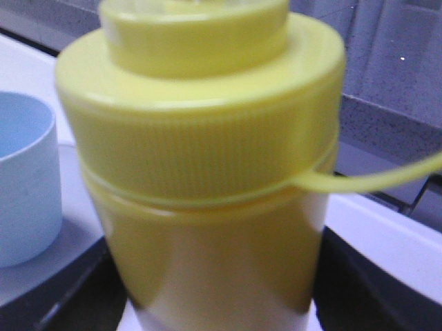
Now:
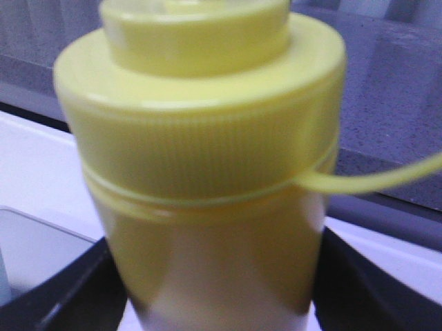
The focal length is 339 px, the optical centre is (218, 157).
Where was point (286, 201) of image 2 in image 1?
moved
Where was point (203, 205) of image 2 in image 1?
moved
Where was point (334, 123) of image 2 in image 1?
moved
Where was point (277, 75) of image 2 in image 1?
moved
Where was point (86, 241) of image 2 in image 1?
hidden
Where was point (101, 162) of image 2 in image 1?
moved
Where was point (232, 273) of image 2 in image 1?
moved
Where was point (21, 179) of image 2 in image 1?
hidden
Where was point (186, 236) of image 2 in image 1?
moved
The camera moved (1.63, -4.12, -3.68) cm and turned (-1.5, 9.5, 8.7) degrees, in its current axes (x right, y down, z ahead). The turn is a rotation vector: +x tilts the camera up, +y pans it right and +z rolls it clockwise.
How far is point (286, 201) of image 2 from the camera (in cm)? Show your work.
Same point in image 1: it moved, so can't triangulate
Depth ≈ 6.8 cm
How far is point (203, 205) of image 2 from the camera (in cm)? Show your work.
Same point in image 1: it moved, so can't triangulate
Depth ≈ 6.2 cm
